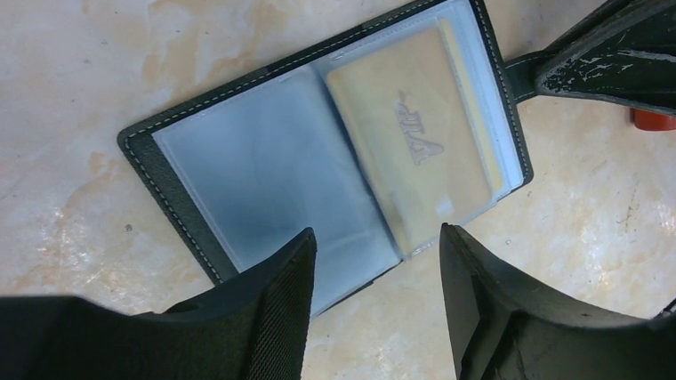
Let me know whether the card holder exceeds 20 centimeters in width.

No.

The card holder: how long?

15.5 centimeters.

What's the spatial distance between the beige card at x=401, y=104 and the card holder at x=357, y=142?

2.6 centimeters.

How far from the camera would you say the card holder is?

16.0 centimeters.

